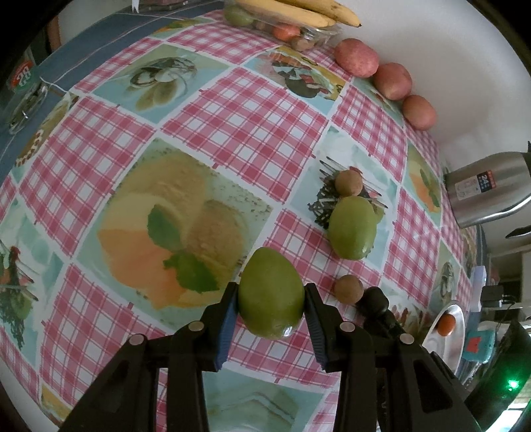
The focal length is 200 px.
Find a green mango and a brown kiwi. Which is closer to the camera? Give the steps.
Green mango: pixel (270, 294), depth ≈ 9.4 cm
Brown kiwi: pixel (347, 183), depth ≈ 16.4 cm
Depths: 9.4 < 16.4
Answer: green mango
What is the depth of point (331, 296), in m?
0.160
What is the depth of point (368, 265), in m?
0.178
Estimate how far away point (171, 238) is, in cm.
12.8
